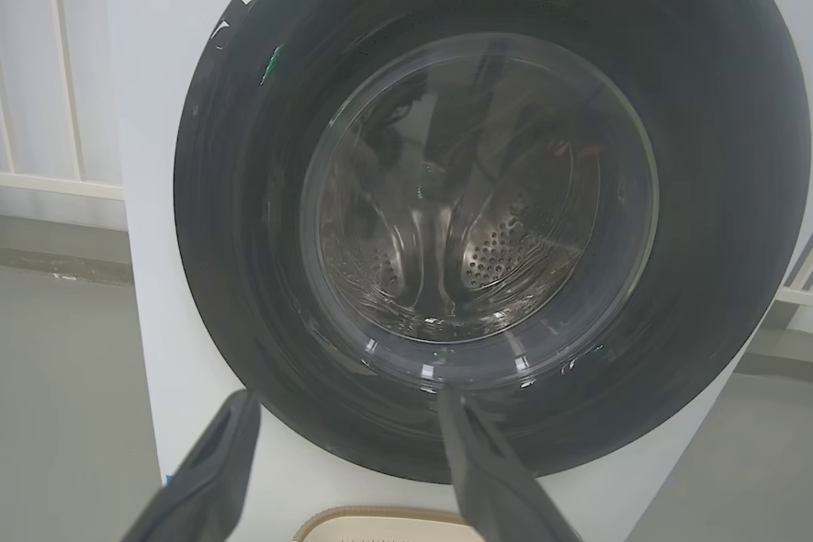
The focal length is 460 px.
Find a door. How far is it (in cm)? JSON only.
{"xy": [712, 274], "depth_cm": 35.1}
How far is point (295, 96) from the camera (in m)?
0.330
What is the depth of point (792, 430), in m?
1.013
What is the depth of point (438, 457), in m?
0.454
